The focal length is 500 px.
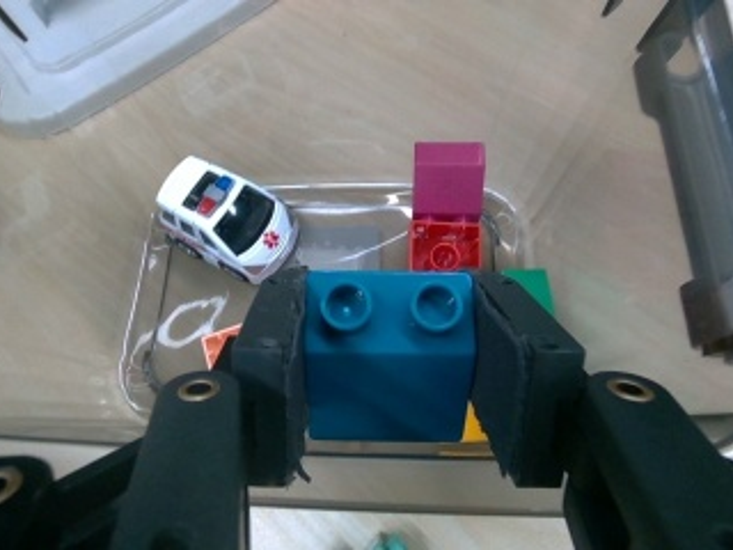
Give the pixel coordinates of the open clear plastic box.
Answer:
[729, 230]

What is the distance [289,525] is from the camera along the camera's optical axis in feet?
0.691

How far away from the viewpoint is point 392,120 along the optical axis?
281 millimetres

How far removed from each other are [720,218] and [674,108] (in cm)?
3.7

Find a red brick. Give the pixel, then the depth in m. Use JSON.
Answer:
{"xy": [447, 244], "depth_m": 0.225}

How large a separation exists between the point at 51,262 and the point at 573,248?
0.890 ft

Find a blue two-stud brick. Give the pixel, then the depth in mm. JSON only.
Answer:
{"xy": [385, 374], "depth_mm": 90}

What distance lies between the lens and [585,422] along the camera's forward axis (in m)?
0.069

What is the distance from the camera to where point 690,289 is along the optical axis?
12.8cm

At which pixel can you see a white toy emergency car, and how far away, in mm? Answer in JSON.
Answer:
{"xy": [227, 230], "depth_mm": 220}

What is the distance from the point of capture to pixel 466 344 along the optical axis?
0.090m

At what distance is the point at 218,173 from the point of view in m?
0.225

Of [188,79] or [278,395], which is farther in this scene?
[188,79]

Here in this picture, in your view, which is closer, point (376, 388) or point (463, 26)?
point (376, 388)

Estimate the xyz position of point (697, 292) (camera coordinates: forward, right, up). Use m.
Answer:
(0.126, 0.081, -0.004)

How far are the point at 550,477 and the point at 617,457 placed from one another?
0.019 meters

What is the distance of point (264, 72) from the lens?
297 mm

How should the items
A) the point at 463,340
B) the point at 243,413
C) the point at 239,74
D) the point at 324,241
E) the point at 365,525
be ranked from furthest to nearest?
the point at 239,74 → the point at 324,241 → the point at 365,525 → the point at 463,340 → the point at 243,413

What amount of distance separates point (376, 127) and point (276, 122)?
58 millimetres

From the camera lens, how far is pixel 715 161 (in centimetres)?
12.2

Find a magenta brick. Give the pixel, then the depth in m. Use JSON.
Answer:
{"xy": [447, 175], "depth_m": 0.226}

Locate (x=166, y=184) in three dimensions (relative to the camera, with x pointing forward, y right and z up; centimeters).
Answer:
(22.3, -9.2, 4.1)
